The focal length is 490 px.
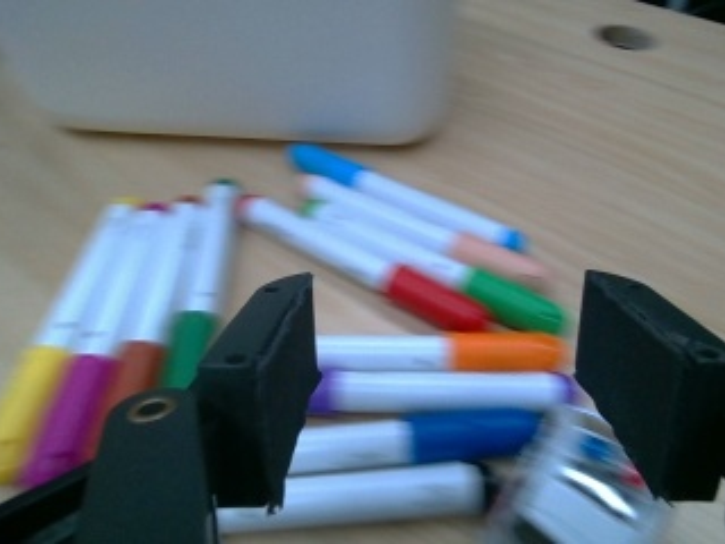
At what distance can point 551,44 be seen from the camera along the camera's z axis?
0.38 m

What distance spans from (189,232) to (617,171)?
0.24m

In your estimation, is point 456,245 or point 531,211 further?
point 531,211

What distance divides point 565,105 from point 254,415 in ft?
1.07

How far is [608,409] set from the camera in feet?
0.28

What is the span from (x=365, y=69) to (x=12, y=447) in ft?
0.69

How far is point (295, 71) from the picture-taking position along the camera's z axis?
0.829 ft

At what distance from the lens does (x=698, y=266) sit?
0.23m

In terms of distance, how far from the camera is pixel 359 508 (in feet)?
0.50

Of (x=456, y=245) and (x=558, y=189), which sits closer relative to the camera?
(x=456, y=245)

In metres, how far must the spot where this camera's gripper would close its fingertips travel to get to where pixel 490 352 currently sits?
0.08

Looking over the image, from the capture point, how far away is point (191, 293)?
209mm

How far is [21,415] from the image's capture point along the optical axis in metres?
0.18

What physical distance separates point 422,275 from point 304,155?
10.3 cm

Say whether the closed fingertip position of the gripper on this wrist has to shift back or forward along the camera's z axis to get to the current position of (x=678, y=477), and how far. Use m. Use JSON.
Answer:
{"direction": "back", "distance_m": 0.042}

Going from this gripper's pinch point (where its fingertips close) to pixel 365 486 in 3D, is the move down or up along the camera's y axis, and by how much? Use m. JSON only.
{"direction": "down", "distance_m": 0.060}

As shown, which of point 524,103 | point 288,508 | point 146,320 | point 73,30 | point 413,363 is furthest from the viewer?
point 524,103

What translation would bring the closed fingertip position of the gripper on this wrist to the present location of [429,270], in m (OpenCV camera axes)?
(0.010, -0.007, 0.102)

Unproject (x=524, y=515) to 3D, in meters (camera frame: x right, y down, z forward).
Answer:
(0.045, 0.068, 0.133)

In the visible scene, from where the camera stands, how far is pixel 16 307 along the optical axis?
22.7 centimetres

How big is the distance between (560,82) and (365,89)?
6.78 inches

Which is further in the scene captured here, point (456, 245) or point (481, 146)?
point (481, 146)

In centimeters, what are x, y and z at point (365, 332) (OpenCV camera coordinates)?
(0.2, 2.6, 21.2)

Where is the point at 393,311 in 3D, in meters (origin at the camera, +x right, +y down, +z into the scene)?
(0.014, 0.018, 0.219)

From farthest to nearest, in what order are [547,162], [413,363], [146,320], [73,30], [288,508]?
1. [547,162]
2. [73,30]
3. [146,320]
4. [413,363]
5. [288,508]

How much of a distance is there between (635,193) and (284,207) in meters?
0.19

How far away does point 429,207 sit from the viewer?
0.24m
